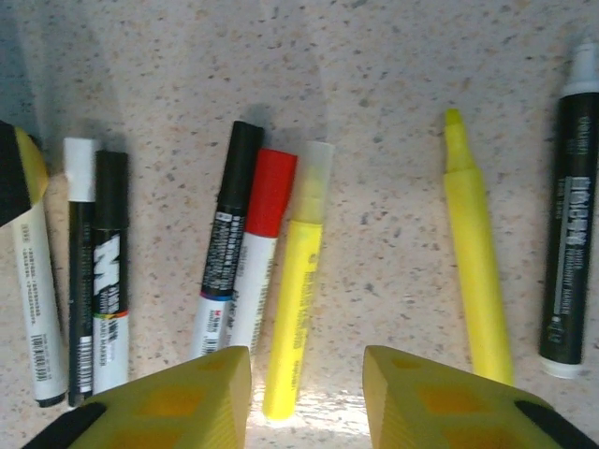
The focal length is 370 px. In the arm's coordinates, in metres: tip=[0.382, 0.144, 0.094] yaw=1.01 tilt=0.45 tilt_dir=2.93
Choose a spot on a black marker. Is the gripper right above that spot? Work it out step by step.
Black marker: pixel (570, 234)
Where the gripper would land: (334, 294)
Offset right in the image ≈ 0.094 m
Offset up in the image ≈ 0.029 m
Image right, in the arm's axes = (cos(yaw), sin(yaw)) = (cos(1.01), sin(1.01)) = (0.532, 0.847)
Image up, in the arm's axes = (-sin(yaw), cos(yaw)) = (-0.847, 0.532)
Move = offset right × image right + offset up × image up = 0.094 × (0.532, 0.847) + 0.029 × (-0.847, 0.532) = (0.025, 0.095) m
New position = tip + move = (0.382, 0.144) + (0.025, 0.095) = (0.407, 0.239) m
Length of the move = √(0.025² + 0.095²) = 0.098 m
Lined up (within 0.02 m)? 0.098 ≥ 0.02, so no
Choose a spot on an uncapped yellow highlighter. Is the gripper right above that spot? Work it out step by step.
Uncapped yellow highlighter: pixel (475, 262)
Where the gripper would land: (334, 294)
Offset right in the image ≈ 0.060 m
Offset up in the image ≈ 0.017 m
Image right, in the arm's axes = (cos(yaw), sin(yaw)) = (cos(1.01), sin(1.01)) = (0.532, 0.847)
Image up, in the arm's axes = (-sin(yaw), cos(yaw)) = (-0.847, 0.532)
Move = offset right × image right + offset up × image up = 0.060 × (0.532, 0.847) + 0.017 × (-0.847, 0.532) = (0.018, 0.060) m
New position = tip + move = (0.382, 0.144) + (0.018, 0.060) = (0.400, 0.204) m
Length of the move = √(0.018² + 0.060²) = 0.063 m
Lined up (within 0.02 m)? 0.063 ≥ 0.02, so no
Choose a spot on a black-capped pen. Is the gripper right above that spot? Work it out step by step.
Black-capped pen: pixel (229, 224)
Where the gripper would land: (334, 294)
Offset right in the image ≈ -0.046 m
Offset up in the image ≈ 0.034 m
Image right, in the arm's axes = (cos(yaw), sin(yaw)) = (cos(1.01), sin(1.01)) = (0.532, 0.847)
Image up, in the arm's axes = (-sin(yaw), cos(yaw)) = (-0.847, 0.532)
Move = offset right × image right + offset up × image up = -0.046 × (0.532, 0.847) + 0.034 × (-0.847, 0.532) = (-0.053, -0.021) m
New position = tip + move = (0.382, 0.144) + (-0.053, -0.021) = (0.329, 0.123) m
Length of the move = √((-0.053)² + (-0.021)²) = 0.057 m
Lined up (within 0.02 m)? 0.057 ≥ 0.02, so no
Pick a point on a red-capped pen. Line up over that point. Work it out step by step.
Red-capped pen: pixel (270, 192)
Where the gripper would land: (334, 294)
Offset right in the image ≈ -0.026 m
Offset up in the image ≈ 0.047 m
Image right, in the arm's axes = (cos(yaw), sin(yaw)) = (cos(1.01), sin(1.01)) = (0.532, 0.847)
Image up, in the arm's axes = (-sin(yaw), cos(yaw)) = (-0.847, 0.532)
Move = offset right × image right + offset up × image up = -0.026 × (0.532, 0.847) + 0.047 × (-0.847, 0.532) = (-0.054, 0.003) m
New position = tip + move = (0.382, 0.144) + (-0.054, 0.003) = (0.328, 0.147) m
Length of the move = √((-0.054)² + 0.003²) = 0.054 m
Lined up already (within 0.02 m)? 0.054 ≥ 0.02, so no
